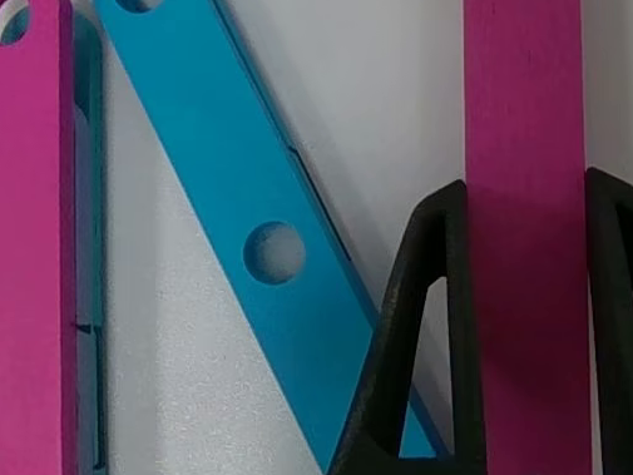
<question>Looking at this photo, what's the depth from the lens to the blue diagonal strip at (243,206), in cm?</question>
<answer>13.4 centimetres</answer>
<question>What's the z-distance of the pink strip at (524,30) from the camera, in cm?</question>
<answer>12.1 centimetres</answer>
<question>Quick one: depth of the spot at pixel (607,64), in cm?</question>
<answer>12.4 centimetres</answer>
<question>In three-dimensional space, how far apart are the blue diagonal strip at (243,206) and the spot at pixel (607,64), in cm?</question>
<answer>6.2 centimetres</answer>
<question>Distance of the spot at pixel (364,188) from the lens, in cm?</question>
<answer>13.5 centimetres</answer>
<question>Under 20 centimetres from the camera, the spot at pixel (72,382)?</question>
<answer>Yes</answer>
